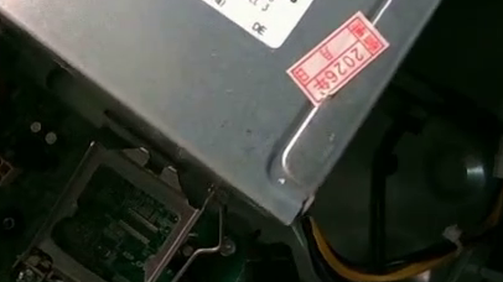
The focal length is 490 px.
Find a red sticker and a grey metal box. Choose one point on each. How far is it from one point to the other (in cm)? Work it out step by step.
Red sticker: at (356, 43), depth ≈ 7.3 cm
Grey metal box: at (196, 81), depth ≈ 6.9 cm
Difference across the image ≈ 2.4 cm
Depth difference = 7.3 − 6.9 = 0.4 cm
Straight-line distance = √(difference across the image² + depth difference²) = √(2.4² + 0.4²) = 2.4 cm
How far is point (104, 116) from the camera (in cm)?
20.9
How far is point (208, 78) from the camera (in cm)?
7.0
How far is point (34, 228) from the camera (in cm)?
19.3
